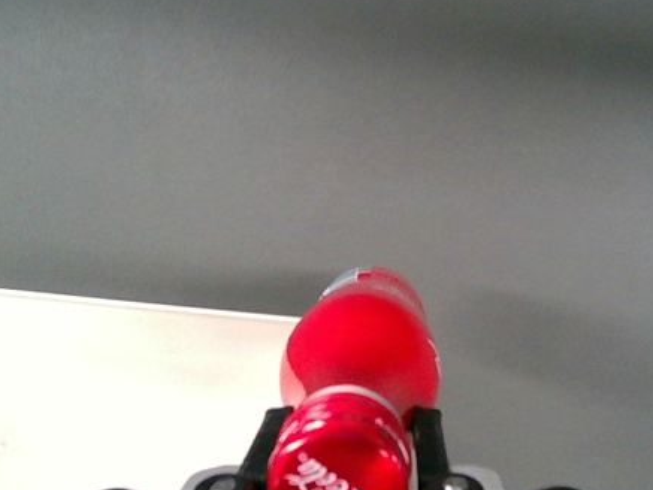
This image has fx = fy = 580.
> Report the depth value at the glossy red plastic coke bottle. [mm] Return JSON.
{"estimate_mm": 154}
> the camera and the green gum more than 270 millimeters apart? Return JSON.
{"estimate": null}
